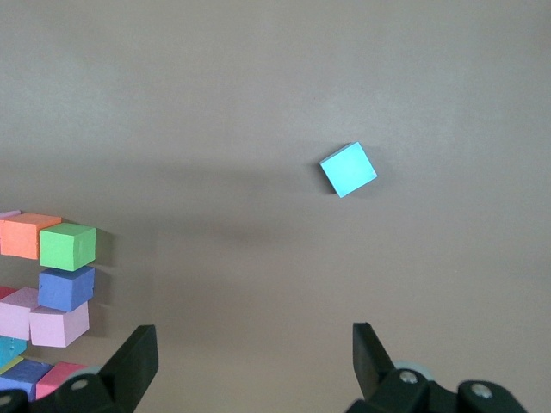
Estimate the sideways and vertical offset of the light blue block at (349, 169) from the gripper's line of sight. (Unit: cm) Right by 11.6 cm and up by 7.7 cm
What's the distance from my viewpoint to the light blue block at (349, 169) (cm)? 47.8 cm
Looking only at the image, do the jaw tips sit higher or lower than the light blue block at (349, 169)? Lower
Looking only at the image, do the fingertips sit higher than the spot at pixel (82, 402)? Yes
